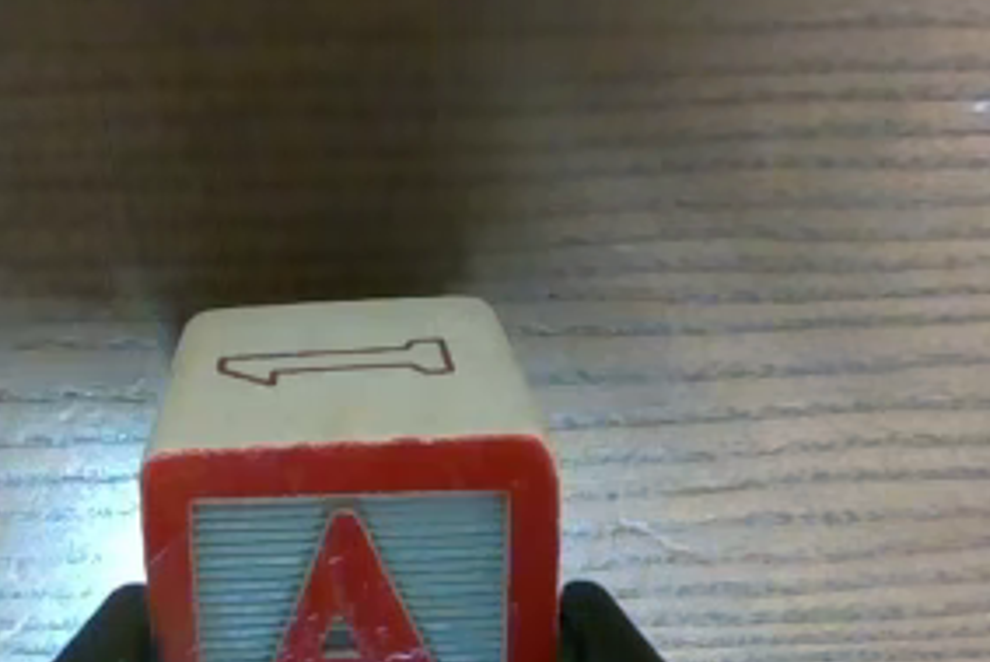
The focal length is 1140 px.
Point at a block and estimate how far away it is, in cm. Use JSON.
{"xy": [344, 478], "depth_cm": 8.1}
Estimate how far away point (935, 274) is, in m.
0.13
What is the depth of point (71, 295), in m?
0.12
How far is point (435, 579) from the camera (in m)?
0.08
